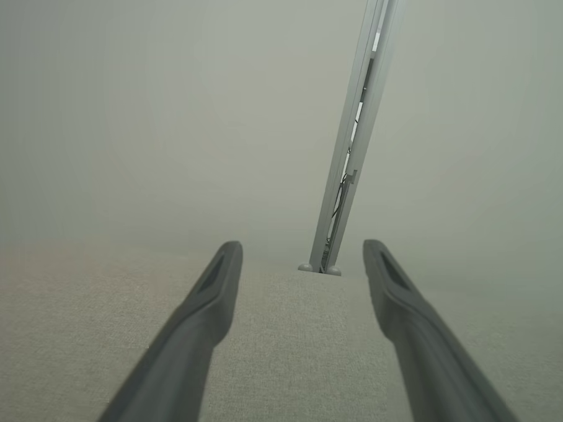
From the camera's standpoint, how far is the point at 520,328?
405mm

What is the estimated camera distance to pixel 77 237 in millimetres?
777

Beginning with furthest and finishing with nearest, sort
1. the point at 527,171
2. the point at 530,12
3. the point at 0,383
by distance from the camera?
the point at 527,171 → the point at 530,12 → the point at 0,383

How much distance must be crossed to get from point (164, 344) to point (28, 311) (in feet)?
1.096

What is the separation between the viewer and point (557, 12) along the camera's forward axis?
0.584 meters

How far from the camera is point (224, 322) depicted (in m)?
0.082

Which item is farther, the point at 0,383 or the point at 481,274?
the point at 481,274

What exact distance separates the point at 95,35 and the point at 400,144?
2.225 feet

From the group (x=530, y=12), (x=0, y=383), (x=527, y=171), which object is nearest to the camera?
(x=0, y=383)

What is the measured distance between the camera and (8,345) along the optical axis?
0.260 m

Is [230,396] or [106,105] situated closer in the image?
[230,396]

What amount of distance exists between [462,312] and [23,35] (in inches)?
38.17

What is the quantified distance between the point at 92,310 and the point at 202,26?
0.569m

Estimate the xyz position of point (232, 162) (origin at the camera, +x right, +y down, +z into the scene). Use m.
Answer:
(-0.112, -0.108, 0.711)

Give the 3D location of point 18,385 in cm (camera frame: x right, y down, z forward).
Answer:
(-19.7, 13.1, 22.5)

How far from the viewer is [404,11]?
61.3 cm

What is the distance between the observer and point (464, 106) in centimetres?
65.7

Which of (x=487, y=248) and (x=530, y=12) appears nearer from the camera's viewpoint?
(x=530, y=12)

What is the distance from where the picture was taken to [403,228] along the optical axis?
748 mm

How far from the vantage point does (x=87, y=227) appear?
30.29 inches

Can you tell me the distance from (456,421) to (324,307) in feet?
1.135

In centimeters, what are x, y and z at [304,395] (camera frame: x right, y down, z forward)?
(1.9, 15.7, 24.7)

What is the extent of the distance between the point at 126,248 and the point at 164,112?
0.343 meters
